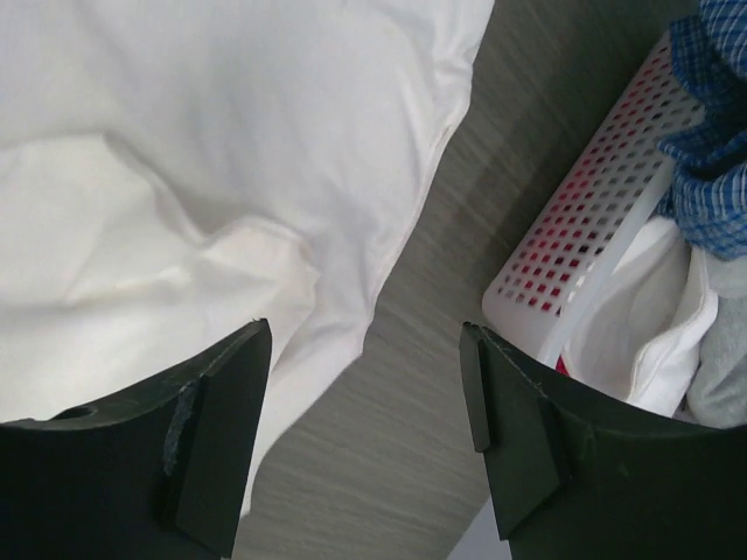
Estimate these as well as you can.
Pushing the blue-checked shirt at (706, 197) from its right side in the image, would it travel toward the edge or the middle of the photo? the middle
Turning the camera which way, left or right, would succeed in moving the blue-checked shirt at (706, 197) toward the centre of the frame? right
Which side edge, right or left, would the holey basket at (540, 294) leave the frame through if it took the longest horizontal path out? left
